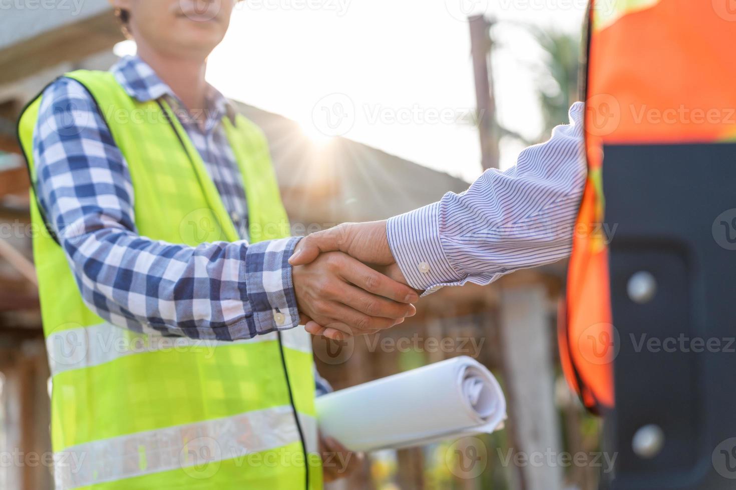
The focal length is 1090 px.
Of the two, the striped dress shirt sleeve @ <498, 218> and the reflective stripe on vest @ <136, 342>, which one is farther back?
The more distant is the reflective stripe on vest.

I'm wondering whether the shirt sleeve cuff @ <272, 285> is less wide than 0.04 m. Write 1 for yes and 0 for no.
0

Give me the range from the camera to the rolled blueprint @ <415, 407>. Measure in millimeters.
The depth is 1597 mm.

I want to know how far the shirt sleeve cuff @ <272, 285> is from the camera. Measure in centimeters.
138.5 cm, roughly.

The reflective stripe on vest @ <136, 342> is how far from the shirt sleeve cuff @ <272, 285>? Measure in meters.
Roughly 0.247 m in a straight line.

